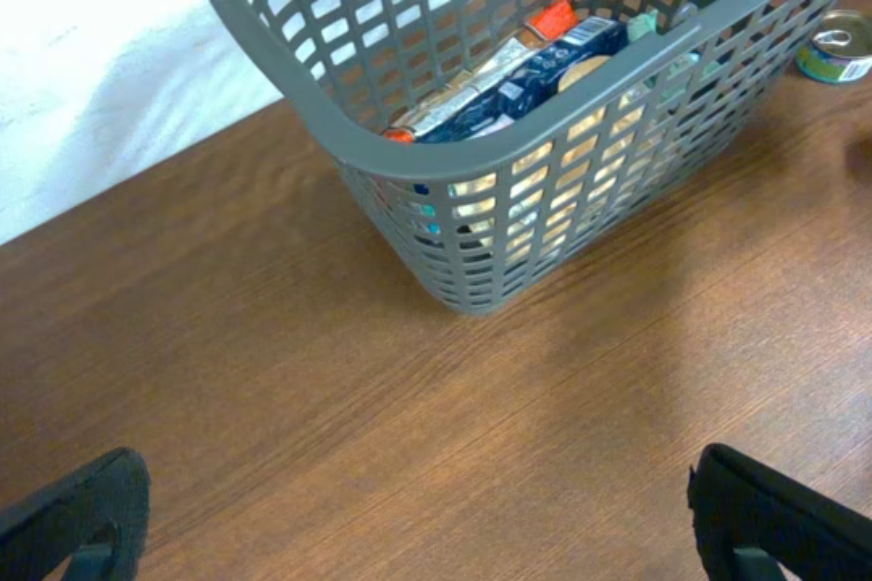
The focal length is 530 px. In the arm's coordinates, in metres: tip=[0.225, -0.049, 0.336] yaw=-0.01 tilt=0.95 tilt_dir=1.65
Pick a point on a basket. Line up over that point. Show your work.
Basket: at (459, 215)
Going straight down, the gripper lands at: (488, 547)
Error right in the image ~ -0.004 m
Error up in the image ~ 0.159 m
Image right, in the arm's axes = (cos(yaw), sin(yaw)) = (cos(-0.01), sin(-0.01)) = (1.000, -0.010)
Image up, in the arm's axes = (-sin(yaw), cos(yaw)) = (0.010, 1.000)
Move = error right * image right + error up * image up = -0.004 * (1.000, -0.010) + 0.159 * (0.010, 1.000) = (-0.002, 0.159) m
New position = tip + move = (0.225, -0.049) + (-0.002, 0.159) = (0.223, 0.110) m
Length of the move = sqrt((-0.002)**2 + 0.159**2) = 0.159 m
Already lined up (within 0.02 m)? 0.159 >= 0.02, so no
